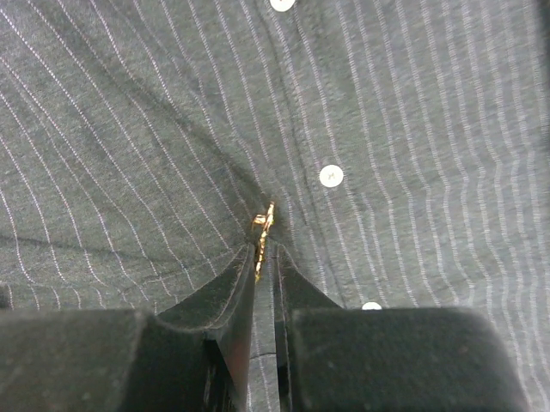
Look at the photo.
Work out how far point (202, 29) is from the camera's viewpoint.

15.8 centimetres.

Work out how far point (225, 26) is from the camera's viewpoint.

15.9 centimetres.

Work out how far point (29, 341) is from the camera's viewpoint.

3.2 centimetres.

